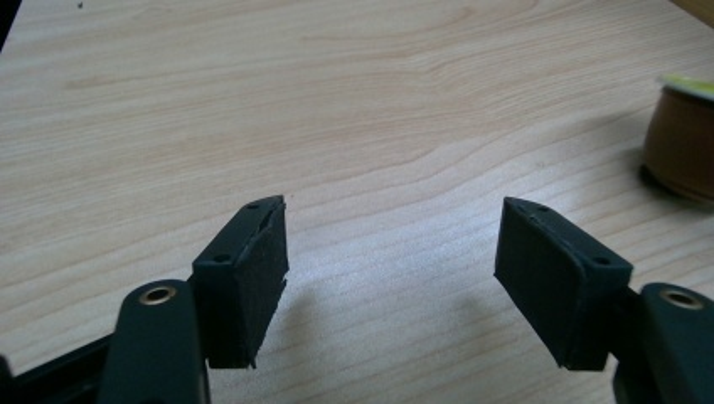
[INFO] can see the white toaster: No
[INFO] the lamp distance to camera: No lamp in view
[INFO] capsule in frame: Yes
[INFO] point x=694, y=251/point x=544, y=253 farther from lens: Point x=694, y=251
